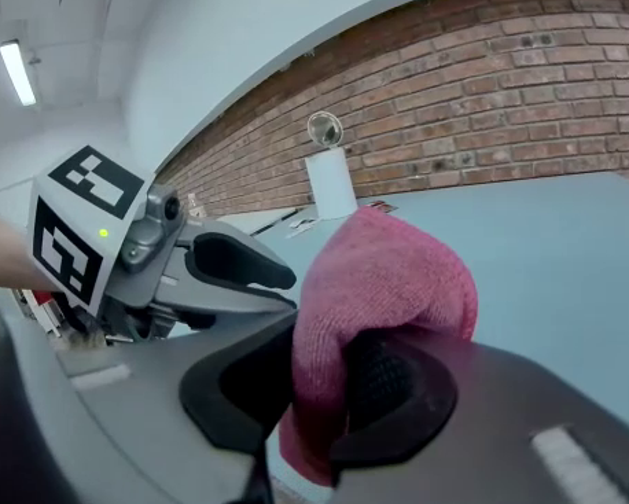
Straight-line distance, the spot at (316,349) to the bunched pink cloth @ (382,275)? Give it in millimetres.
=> 39 mm
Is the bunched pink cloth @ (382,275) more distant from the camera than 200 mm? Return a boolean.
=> False
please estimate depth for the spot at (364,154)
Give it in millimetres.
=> 732 mm
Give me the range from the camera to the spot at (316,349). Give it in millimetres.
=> 79 mm
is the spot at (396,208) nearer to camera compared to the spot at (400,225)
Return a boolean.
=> False
